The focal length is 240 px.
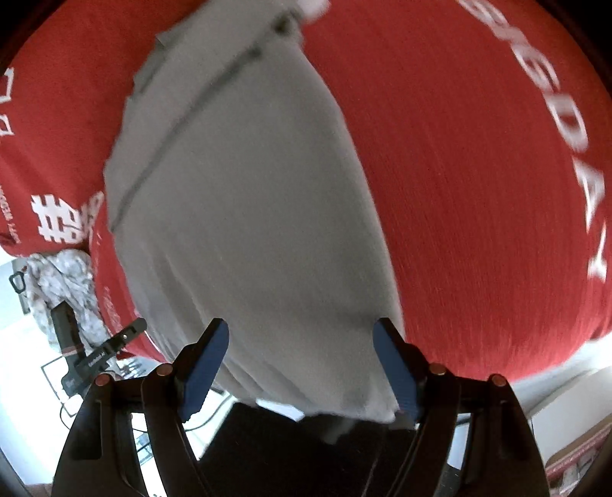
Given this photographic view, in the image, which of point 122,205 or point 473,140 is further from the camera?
point 122,205

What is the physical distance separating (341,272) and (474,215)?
74mm

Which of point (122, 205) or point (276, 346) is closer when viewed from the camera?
point (276, 346)

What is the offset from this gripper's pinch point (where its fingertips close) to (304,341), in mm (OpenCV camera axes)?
(2, 17, 18)

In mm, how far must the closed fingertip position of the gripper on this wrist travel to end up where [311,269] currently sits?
31

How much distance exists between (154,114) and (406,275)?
280 millimetres

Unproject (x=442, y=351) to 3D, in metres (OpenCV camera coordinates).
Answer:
(0.081, 0.053, 0.108)

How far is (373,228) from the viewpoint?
0.358ft

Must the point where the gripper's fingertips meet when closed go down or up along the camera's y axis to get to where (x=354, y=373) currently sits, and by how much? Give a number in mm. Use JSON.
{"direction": "down", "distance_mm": 37}

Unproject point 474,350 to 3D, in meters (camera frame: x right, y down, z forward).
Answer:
(0.097, 0.051, 0.097)

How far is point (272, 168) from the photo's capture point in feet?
0.409

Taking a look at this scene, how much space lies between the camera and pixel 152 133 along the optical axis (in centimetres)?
19.0

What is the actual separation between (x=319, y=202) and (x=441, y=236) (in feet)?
0.208

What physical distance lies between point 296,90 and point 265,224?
0.265ft

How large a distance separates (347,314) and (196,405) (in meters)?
0.090

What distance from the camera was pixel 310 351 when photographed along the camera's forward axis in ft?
0.480

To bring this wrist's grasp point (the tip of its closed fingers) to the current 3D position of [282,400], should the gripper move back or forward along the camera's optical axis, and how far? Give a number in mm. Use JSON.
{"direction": "forward", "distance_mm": 56}

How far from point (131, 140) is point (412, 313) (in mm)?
367

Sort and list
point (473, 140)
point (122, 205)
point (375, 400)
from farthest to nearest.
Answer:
point (122, 205), point (375, 400), point (473, 140)

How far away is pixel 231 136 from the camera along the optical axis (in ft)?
0.432

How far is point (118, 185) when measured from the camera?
0.273 m

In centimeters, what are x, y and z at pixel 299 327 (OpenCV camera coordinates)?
(0.0, 4.4, 14.6)

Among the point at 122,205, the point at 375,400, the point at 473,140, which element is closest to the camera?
the point at 473,140

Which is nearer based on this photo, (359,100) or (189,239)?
(359,100)

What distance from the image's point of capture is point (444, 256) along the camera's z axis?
0.098 meters

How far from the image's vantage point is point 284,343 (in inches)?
6.15

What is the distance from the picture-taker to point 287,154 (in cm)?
11.8
